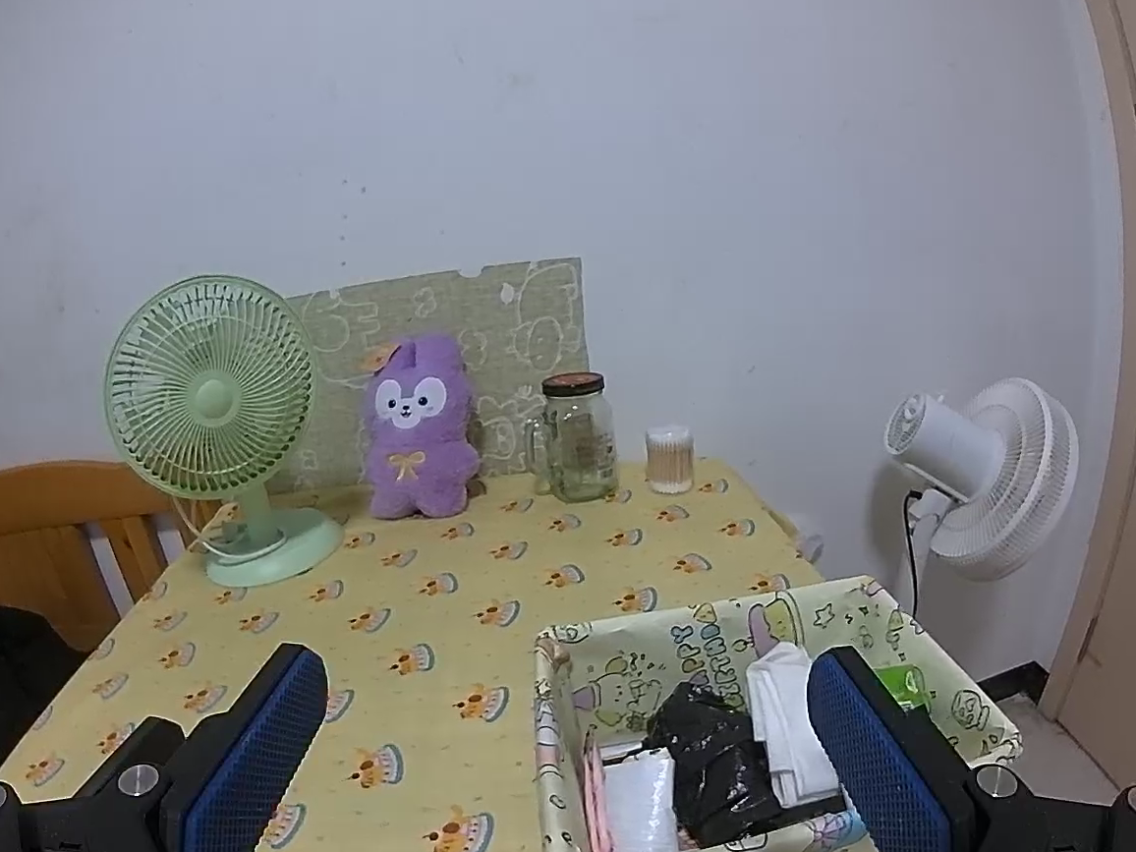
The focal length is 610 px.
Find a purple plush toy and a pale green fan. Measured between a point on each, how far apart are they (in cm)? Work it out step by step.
Purple plush toy: pixel (420, 397), depth ≈ 69.6 cm
Pale green fan: pixel (212, 367), depth ≈ 47.8 cm
Difference in the image plane ≈ 15.0 cm
Depth difference = 69.6 − 47.8 = 21.8 cm
Total distance = √(difference in the image plane² + depth difference²) = √(15.0² + 21.8²) = 26.5 cm
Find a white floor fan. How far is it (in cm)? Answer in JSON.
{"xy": [993, 468], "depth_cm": 65.2}
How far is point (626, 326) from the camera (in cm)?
76.7
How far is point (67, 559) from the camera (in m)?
0.78
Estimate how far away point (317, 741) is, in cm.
36.5
